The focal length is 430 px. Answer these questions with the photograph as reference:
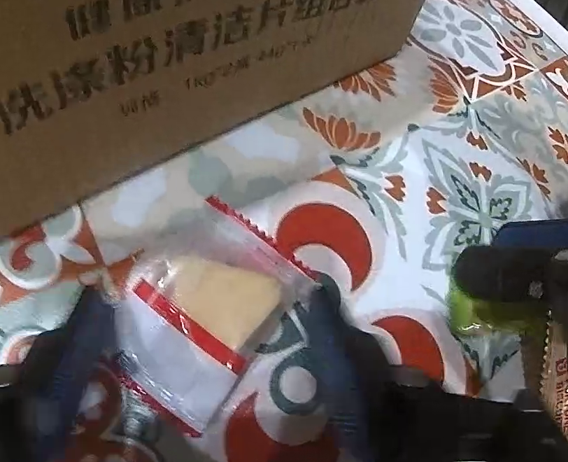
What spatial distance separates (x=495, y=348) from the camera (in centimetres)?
14.0

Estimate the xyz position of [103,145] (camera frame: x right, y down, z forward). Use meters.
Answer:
(-0.051, -0.024, 0.114)

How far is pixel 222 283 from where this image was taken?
0.121 m

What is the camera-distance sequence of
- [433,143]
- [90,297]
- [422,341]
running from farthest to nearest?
[433,143] → [422,341] → [90,297]

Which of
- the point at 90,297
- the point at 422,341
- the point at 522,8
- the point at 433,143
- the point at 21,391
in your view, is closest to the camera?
the point at 21,391

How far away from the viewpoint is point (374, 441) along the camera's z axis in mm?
74

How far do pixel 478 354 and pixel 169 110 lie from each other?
0.432ft

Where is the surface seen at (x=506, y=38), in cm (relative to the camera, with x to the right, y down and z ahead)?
(15.4, -12.0, 24.0)

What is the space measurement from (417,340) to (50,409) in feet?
0.361

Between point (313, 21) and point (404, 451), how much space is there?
0.123 meters

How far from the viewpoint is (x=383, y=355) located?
0.094 m

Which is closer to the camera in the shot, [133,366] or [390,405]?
[390,405]

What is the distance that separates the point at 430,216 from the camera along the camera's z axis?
0.521 ft

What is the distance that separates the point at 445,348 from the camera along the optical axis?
0.136m

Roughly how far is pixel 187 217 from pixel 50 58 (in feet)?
0.238

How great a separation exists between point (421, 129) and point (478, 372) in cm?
10.3

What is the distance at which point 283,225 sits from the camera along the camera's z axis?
145mm

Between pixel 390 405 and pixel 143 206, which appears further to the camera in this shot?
pixel 143 206

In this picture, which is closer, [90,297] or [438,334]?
[90,297]

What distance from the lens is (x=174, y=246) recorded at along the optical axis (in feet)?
0.431

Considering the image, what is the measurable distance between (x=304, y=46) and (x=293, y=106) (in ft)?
0.115

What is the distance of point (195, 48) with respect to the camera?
105 mm

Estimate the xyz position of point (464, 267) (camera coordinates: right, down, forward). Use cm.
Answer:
(5.9, 1.3, 13.2)
